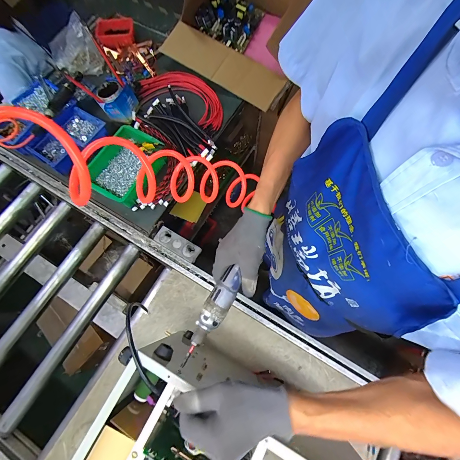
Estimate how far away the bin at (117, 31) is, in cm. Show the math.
Endpoints: (94, 33), (134, 33)
Real size: about 16.8 cm
Size in pixels = 134 - 94 = 40 px
Focal length: about 240 px
Distance = focal length * real size / size in pixels = 240 * 16.8 / 40 = 100.8 cm
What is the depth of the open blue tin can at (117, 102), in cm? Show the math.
Endpoints: (97, 102), (138, 102)
Real size: about 14.6 cm
Size in pixels = 138 - 97 = 41 px
Distance = focal length * real size / size in pixels = 240 * 14.6 / 41 = 85.5 cm
